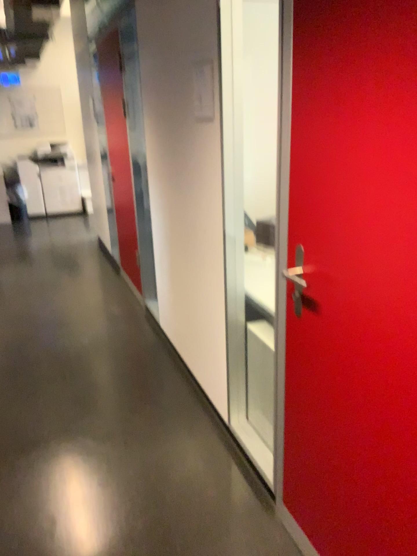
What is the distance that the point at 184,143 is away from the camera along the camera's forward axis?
2279mm

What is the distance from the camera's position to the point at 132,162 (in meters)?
3.84

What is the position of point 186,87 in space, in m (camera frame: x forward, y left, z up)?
(2.12, 0.09, 0.84)

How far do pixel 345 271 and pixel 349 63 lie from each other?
0.50 meters

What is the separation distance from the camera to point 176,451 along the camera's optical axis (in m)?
2.29

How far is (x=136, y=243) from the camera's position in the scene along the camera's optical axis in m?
4.12

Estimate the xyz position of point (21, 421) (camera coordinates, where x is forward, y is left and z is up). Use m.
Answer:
(2.57, 1.02, -0.82)

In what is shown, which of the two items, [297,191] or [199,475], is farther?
[199,475]

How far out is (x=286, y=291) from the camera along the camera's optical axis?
1515mm

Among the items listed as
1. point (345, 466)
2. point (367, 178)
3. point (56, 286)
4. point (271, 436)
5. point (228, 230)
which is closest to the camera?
point (367, 178)

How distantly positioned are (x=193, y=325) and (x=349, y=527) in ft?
4.47

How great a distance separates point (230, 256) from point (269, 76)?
2.39 feet

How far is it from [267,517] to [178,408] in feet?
2.91

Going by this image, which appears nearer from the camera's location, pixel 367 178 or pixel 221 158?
pixel 367 178

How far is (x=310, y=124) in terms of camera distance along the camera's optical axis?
1257mm

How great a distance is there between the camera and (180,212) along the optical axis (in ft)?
8.24

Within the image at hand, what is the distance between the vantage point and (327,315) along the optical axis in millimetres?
1310

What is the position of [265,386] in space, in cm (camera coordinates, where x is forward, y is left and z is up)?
(201, -25, -49)

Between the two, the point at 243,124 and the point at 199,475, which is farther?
the point at 199,475

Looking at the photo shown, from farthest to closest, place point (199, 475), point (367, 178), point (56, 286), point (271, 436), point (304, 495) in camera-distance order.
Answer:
point (56, 286)
point (199, 475)
point (271, 436)
point (304, 495)
point (367, 178)

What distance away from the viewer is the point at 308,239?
1357mm

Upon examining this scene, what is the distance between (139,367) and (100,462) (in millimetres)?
917

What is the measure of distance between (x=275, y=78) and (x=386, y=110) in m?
0.62
